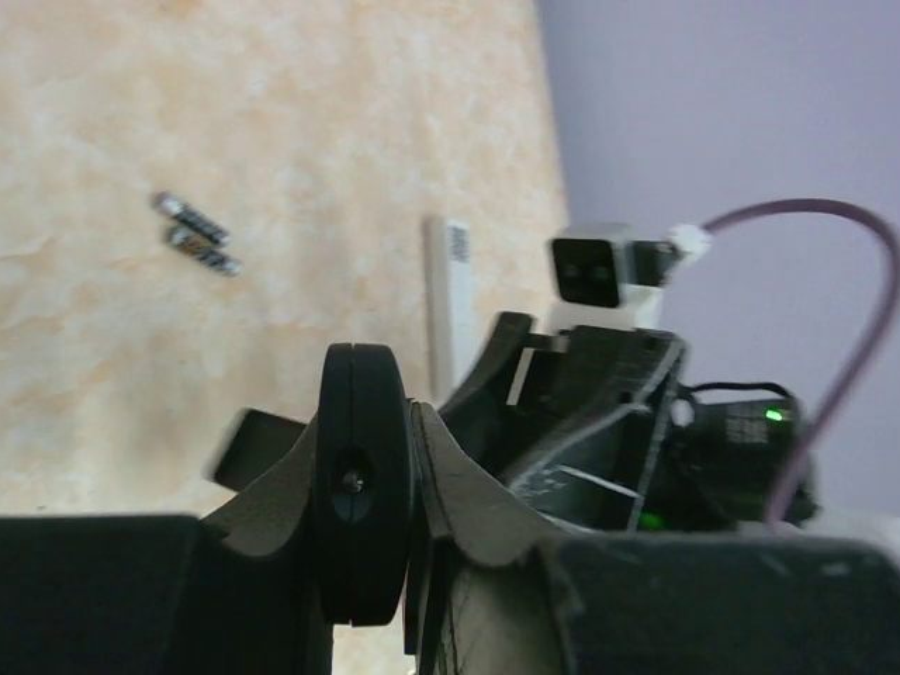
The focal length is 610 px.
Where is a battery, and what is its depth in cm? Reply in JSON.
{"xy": [168, 203], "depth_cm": 30.6}
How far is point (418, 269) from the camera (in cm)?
48.7
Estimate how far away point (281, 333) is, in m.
0.36
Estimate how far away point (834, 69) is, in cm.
62.4
